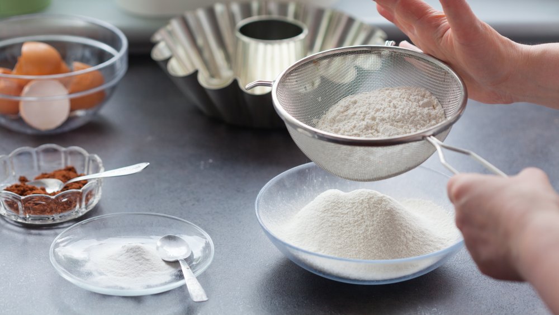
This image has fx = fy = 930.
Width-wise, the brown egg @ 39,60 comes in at 0.037 m.
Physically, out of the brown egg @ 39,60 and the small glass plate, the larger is the small glass plate.
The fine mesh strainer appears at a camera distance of 0.912 m.
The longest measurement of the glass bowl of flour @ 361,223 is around 0.183 m.
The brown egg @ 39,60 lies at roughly 1.042 m from the camera.
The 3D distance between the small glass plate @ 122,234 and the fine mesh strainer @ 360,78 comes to 0.274 m.
